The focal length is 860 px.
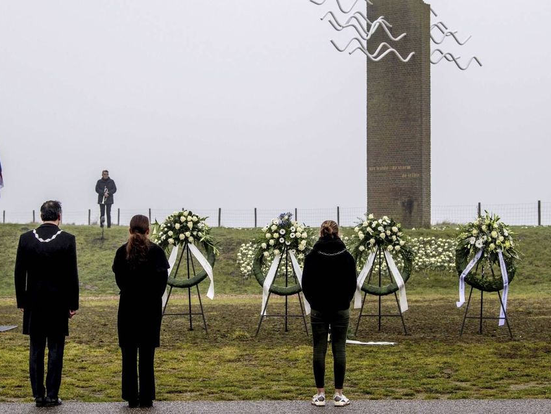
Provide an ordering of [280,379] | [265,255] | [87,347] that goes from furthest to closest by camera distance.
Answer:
[265,255]
[87,347]
[280,379]

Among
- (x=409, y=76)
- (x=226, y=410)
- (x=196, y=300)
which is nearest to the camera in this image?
(x=226, y=410)

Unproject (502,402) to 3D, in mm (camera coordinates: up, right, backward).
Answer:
(-2035, 2359, -8870)

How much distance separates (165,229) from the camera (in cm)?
1651

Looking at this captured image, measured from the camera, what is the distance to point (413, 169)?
109 feet

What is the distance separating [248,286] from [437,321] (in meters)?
11.2

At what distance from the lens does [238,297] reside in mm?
25626

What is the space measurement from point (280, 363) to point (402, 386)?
8.27ft

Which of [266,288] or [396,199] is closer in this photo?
[266,288]

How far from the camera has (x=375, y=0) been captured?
1335 inches

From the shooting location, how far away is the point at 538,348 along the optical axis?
13.7 metres

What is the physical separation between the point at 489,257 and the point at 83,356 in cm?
754

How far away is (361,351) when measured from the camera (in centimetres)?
1350

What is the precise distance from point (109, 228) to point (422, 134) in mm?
12827

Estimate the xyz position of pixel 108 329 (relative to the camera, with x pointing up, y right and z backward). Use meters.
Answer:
(-2.32, -3.19, -16.37)

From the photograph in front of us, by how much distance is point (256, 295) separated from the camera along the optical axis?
26.4 metres

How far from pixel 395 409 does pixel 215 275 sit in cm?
2107

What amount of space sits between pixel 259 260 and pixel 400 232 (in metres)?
2.79

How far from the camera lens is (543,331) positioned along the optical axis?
15881 millimetres

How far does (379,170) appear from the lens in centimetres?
3366

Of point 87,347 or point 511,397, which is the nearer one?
point 511,397

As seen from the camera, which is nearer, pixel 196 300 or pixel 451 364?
pixel 451 364

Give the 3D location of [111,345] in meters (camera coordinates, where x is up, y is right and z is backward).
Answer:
(-2.27, -2.69, -14.14)
